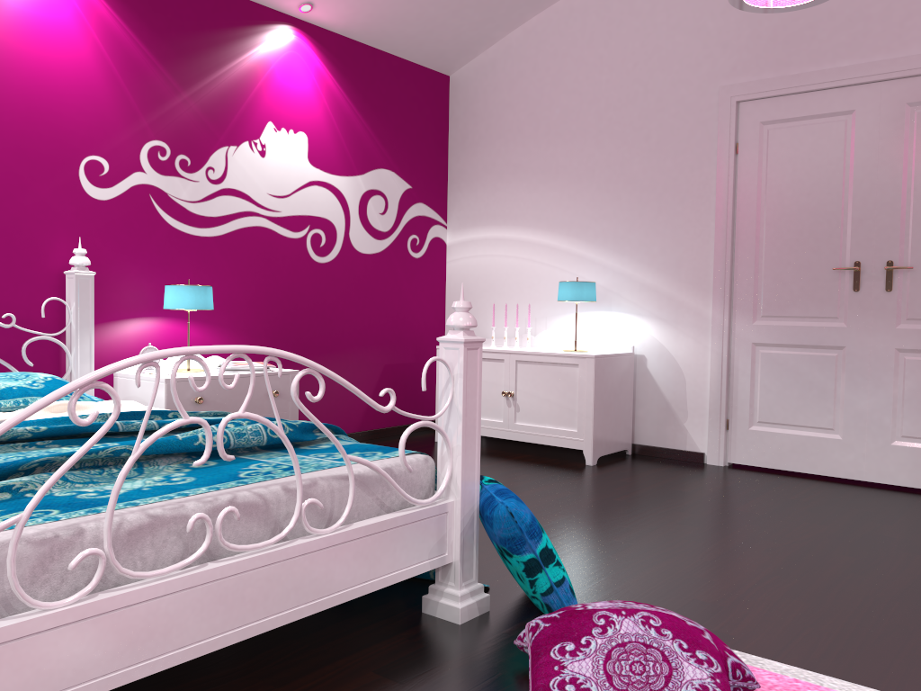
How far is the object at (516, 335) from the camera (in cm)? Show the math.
Edge pixels: (486, 346), (533, 346)
Actual span ≈ 29.8 cm
Apparent span = 533 − 486 = 47 px
Focal length ≈ 800 px
Distance = focal length × actual span / apparent span = 800 × 29.8 / 47 = 507.2 cm
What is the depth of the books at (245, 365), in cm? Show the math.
Edge pixels: (226, 365), (276, 366)
Actual span ≈ 25.0 cm
Apparent span = √((276 − 226)² + (366 − 365)²) = 50 px
Distance = focal length × actual span / apparent span = 800 × 25.0 / 50 = 400.0 cm
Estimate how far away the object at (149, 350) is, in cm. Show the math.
Edge pixels: (150, 343), (144, 371)
Actual span ≈ 13.1 cm
Apparent span = √((150 − 144)² + (371 − 343)²) = 29 px
Distance = focal length × actual span / apparent span = 800 × 13.1 / 29 = 361.4 cm
